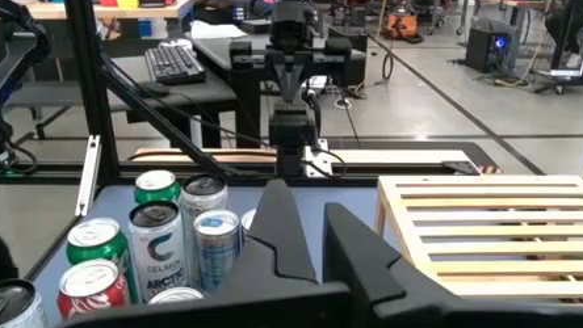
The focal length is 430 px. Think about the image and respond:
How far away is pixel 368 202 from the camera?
802 mm

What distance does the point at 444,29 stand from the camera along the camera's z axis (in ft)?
19.339

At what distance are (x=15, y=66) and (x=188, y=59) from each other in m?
0.609

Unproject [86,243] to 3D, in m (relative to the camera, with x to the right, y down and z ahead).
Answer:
(-0.230, 0.089, 0.478)

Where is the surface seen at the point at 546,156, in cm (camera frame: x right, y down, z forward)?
(181.6, -5.2, 300.7)

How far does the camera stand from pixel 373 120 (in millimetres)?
3647

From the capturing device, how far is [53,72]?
3075mm

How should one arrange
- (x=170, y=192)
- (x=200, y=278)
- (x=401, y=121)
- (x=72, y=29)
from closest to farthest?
(x=200, y=278) < (x=170, y=192) < (x=72, y=29) < (x=401, y=121)

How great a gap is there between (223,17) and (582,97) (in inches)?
161.68

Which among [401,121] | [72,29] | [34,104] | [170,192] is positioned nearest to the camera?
[170,192]

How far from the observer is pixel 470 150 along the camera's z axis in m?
3.095

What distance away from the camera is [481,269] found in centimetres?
37.6

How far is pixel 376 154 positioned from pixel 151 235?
63.7 cm

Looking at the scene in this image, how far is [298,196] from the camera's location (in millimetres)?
820

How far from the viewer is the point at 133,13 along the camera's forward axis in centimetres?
223.9

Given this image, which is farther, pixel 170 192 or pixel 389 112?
pixel 389 112

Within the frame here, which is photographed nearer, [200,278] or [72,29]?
[200,278]

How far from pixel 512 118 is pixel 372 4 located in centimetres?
269.2

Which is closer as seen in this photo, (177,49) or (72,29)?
(72,29)

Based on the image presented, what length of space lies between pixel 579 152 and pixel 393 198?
3.272 m

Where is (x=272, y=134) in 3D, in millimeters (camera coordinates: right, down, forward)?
(-36, -58, 824)

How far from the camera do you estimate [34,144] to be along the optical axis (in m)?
3.079

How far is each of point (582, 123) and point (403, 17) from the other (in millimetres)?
2855
